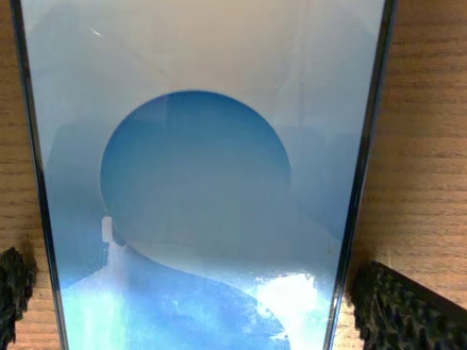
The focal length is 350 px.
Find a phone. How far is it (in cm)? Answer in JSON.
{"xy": [202, 68], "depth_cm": 7.8}
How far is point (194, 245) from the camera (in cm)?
9.1
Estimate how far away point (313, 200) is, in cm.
8.7
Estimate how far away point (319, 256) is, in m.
0.092
